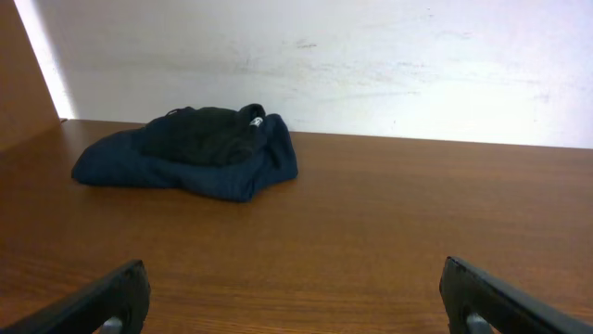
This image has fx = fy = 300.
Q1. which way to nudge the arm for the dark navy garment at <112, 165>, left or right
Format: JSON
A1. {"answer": "left"}

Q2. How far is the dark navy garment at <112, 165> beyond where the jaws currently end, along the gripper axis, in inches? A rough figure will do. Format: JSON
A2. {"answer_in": 12}

